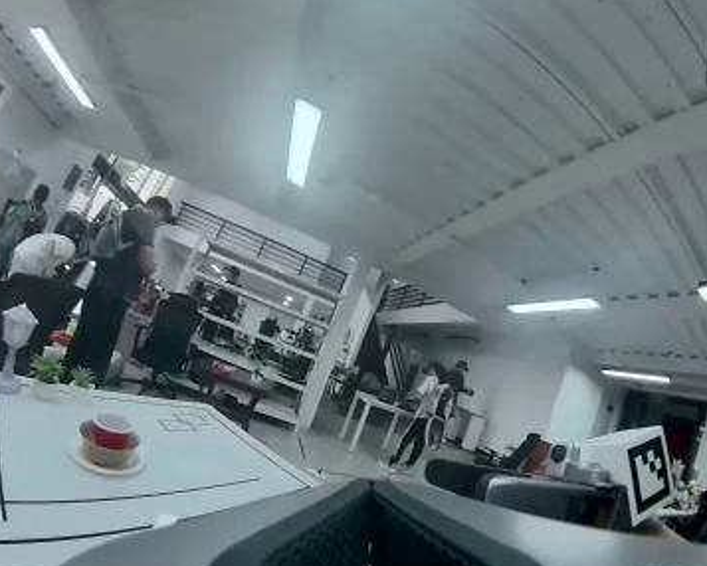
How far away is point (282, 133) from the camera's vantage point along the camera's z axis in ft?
9.256

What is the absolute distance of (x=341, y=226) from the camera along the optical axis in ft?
13.401

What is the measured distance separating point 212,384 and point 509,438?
4.631 meters

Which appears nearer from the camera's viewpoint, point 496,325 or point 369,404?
point 369,404

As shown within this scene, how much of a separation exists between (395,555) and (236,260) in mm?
4155

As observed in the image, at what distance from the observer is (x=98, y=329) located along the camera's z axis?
60.53 inches

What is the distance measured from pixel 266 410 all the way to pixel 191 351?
119.9 cm

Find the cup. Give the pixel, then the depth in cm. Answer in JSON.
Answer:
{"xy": [111, 438], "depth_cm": 38.5}

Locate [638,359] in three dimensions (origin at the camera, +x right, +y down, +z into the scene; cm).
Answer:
(483.8, 107.3, 376.0)

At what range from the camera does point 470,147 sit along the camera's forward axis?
2171 mm

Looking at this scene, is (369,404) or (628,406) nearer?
(369,404)

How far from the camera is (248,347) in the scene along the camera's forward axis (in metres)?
3.763

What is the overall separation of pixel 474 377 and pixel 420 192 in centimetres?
368.2

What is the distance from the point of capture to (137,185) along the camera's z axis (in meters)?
4.552

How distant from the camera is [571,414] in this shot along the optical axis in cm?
408.5

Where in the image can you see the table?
(2,489)

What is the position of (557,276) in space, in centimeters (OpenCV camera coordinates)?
(233.9, -15.5, 307.5)

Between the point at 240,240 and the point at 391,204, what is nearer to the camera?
the point at 391,204

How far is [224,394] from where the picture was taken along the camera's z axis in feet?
8.224
